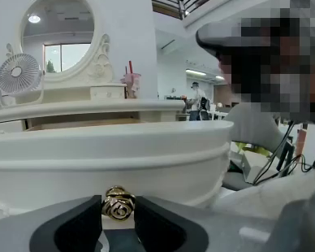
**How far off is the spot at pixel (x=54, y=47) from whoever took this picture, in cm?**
Roughly 275.9cm.

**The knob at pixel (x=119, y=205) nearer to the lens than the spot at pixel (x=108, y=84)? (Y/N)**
Y

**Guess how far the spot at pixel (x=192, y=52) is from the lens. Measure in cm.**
Depth: 419.3cm.

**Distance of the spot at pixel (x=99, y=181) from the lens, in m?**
About 0.095m from the camera.

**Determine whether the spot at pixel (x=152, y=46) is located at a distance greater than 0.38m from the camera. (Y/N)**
Y

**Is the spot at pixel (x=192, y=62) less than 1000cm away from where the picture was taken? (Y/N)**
Y

